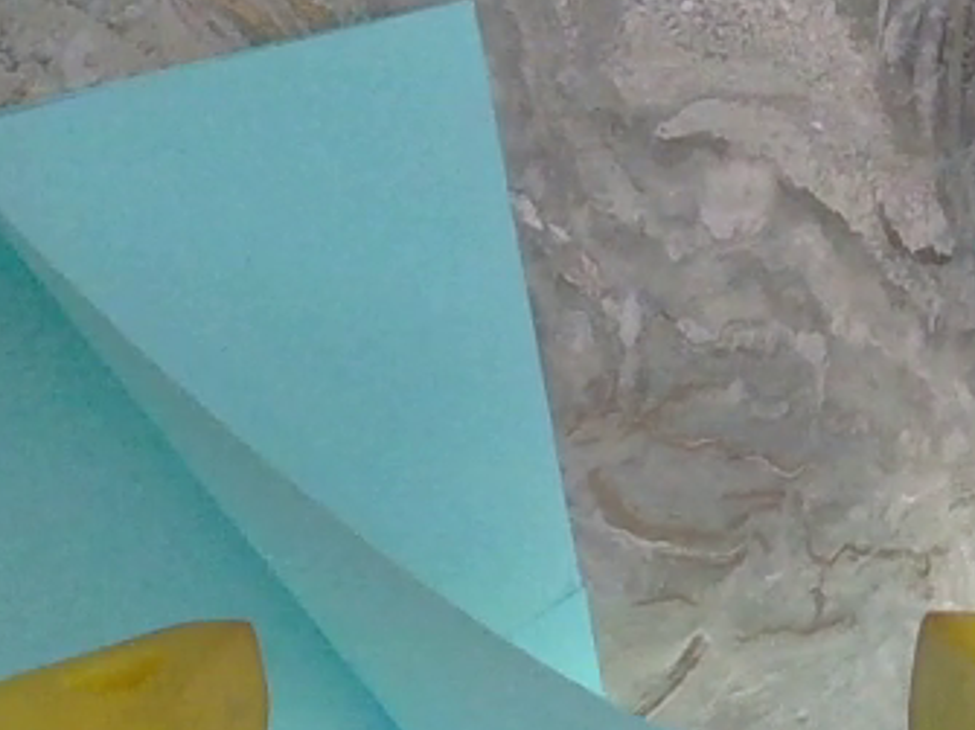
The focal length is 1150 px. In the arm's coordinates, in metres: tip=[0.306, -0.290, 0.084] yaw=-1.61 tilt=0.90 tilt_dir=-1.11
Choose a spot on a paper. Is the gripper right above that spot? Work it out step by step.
Paper: pixel (178, 396)
Spot straight below the gripper: (171, 517)
Offset right in the image ~ 0.000 m
Offset up in the image ~ 0.015 m
Image right, in the arm's axes = (cos(yaw), sin(yaw)) = (cos(-1.61), sin(-1.61)) = (-0.039, -0.999)
Image up, in the arm's axes = (-sin(yaw), cos(yaw)) = (0.999, -0.039)
Move = offset right * image right + offset up * image up = 0.000 * (-0.039, -0.999) + 0.015 * (0.999, -0.039) = (0.015, -0.001) m
New position = tip + move = (0.306, -0.290) + (0.015, -0.001) = (0.321, -0.291) m
Length of the move = sqrt(0.015**2 + (-0.001)**2) = 0.015 m
Lined up (within 0.02 m)? 0.015 < 0.02, so yes
